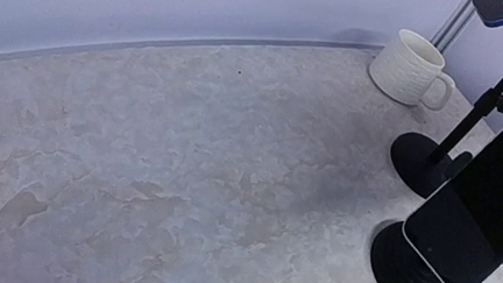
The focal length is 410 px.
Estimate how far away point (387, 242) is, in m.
0.419
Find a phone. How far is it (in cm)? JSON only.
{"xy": [500, 197], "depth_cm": 26.2}
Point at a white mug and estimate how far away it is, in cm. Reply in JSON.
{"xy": [412, 69], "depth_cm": 58.3}
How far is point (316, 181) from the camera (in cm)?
44.5
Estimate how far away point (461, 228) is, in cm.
26.7
